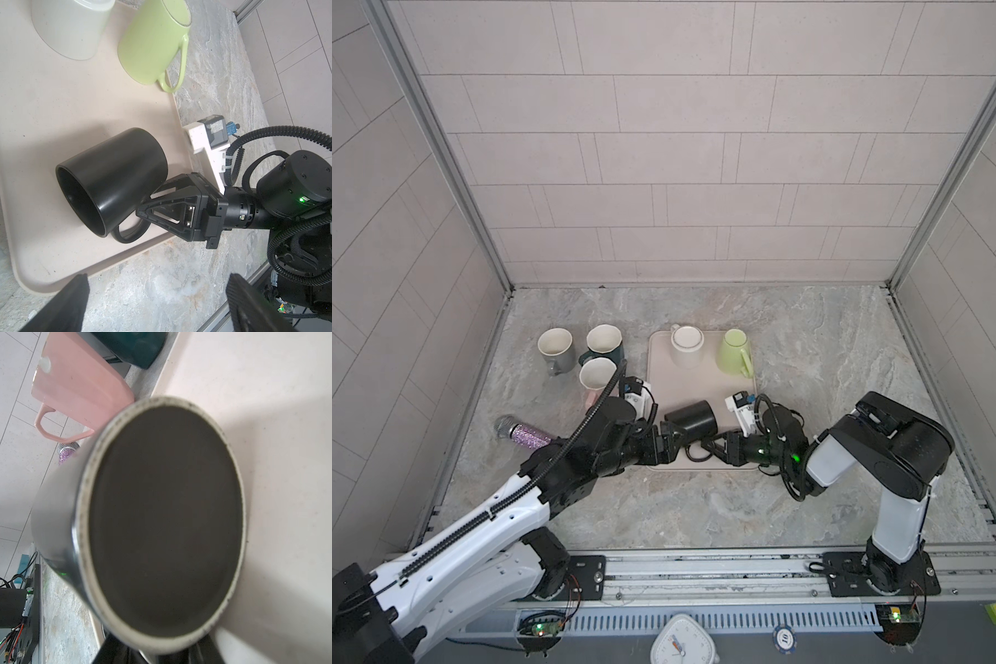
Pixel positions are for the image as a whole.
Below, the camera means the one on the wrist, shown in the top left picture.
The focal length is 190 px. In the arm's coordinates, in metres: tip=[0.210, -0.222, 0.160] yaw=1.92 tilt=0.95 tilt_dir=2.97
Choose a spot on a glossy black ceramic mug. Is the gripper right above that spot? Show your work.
Glossy black ceramic mug: pixel (113, 169)
Spot straight below the gripper: (79, 261)
Gap right in the picture: about 0.002 m
Gap up in the picture: about 0.081 m
Picture right, in the arm's axes = (cos(yaw), sin(yaw)) = (cos(1.92), sin(1.92)) = (-0.342, 0.940)
Picture up, in the arm's axes = (-sin(yaw), cos(yaw)) = (-0.940, -0.342)
Move = gap right * picture right + gap up * picture up = 0.002 * (-0.342, 0.940) + 0.081 * (-0.940, -0.342) = (-0.077, -0.026) m
Goal = tip + move = (0.210, -0.222) + (-0.077, -0.026) = (0.133, -0.248) m
Distance to move = sqrt((-0.077)^2 + (-0.026)^2) = 0.081 m
Lined up (within 0.02 m)? 0.081 >= 0.02, so no
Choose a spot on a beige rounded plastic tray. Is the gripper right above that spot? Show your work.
Beige rounded plastic tray: pixel (30, 129)
Spot straight below the gripper: (79, 261)
Gap right in the picture: about -0.071 m
Gap up in the picture: about 0.135 m
Picture right, in the arm's axes = (cos(yaw), sin(yaw)) = (cos(1.92), sin(1.92)) = (-0.342, 0.940)
Picture up, in the arm's axes = (-sin(yaw), cos(yaw)) = (-0.940, -0.342)
Move = gap right * picture right + gap up * picture up = -0.071 * (-0.342, 0.940) + 0.135 * (-0.940, -0.342) = (-0.103, -0.113) m
Goal = tip + move = (0.210, -0.222) + (-0.103, -0.113) = (0.107, -0.335) m
Distance to move = sqrt((-0.103)^2 + (-0.113)^2) = 0.153 m
Lined up (within 0.02 m)? 0.153 >= 0.02, so no
